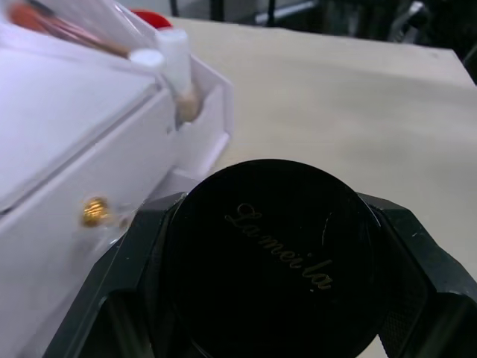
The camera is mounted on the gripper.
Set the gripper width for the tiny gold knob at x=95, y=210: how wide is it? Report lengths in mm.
11 mm
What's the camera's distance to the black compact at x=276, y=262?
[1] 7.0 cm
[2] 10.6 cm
1
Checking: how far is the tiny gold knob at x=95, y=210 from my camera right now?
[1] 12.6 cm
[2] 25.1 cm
1
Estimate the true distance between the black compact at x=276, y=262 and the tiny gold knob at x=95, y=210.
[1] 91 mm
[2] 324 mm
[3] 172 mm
1
